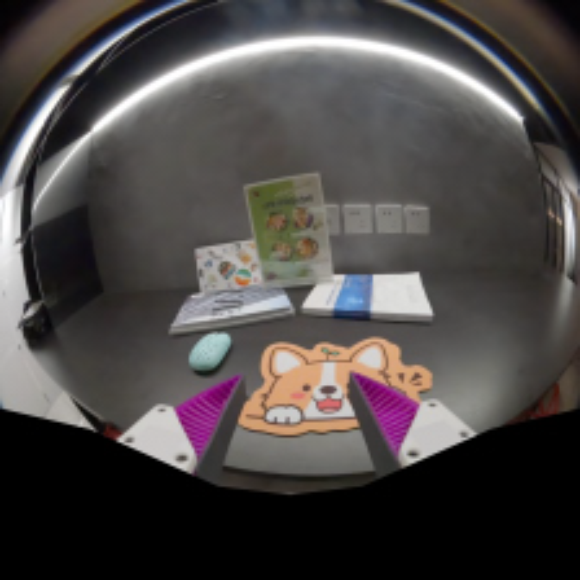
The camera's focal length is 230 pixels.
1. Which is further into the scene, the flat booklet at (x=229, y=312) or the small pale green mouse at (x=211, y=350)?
The flat booklet, by depth.
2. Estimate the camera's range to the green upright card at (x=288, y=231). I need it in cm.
Looks like 61.6 centimeters.
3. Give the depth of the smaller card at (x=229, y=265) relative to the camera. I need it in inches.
Maybe 27.7 inches.
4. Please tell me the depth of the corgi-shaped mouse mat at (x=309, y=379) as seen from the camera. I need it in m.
The camera is 0.320 meters from the corgi-shaped mouse mat at (x=309, y=379).
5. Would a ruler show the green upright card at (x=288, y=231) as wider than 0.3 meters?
no
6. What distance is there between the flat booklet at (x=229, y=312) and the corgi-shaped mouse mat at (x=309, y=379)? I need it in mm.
About 292 millimeters apart.
